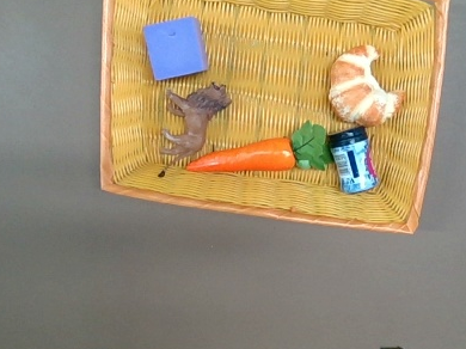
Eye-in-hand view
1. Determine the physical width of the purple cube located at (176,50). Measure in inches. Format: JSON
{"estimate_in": 2.6}
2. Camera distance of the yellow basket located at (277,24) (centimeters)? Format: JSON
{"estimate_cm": 58.9}
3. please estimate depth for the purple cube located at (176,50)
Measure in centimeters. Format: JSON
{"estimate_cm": 54.0}
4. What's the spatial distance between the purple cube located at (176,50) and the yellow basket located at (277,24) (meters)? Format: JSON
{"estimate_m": 0.137}
